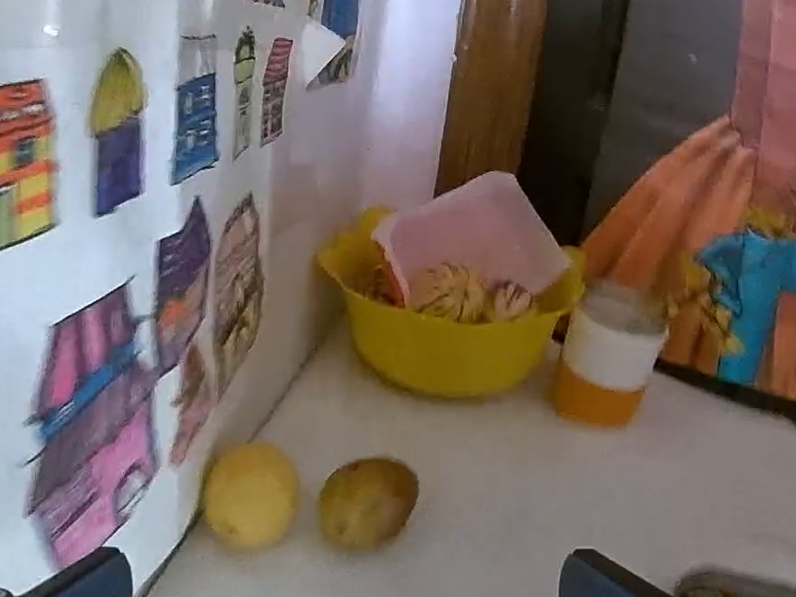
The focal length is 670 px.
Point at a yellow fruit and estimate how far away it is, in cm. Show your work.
Position in the image: (251, 488)
Opposite edges: (250, 443), (250, 550)
Size in pixels = 550 - 443 = 107 px
Real size ≈ 6.0 cm
Depth = focal length · real size / size in pixels = 670 · 6.0 / 107 = 37.6 cm
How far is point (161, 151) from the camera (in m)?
0.23
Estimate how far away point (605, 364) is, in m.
0.49
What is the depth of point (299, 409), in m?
0.51
